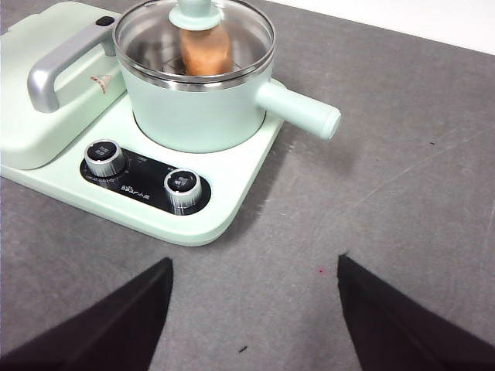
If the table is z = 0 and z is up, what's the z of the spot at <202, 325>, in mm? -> 0 millimetres
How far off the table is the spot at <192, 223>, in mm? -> 54 millimetres
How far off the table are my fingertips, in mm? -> 213 millimetres
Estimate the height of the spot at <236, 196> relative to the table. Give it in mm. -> 54 millimetres
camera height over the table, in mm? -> 328 millimetres
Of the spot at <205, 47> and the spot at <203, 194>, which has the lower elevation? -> the spot at <203, 194>
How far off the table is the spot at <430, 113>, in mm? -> 0 millimetres
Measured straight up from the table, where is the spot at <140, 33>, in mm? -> 134 millimetres
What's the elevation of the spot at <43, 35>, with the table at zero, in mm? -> 88 millimetres
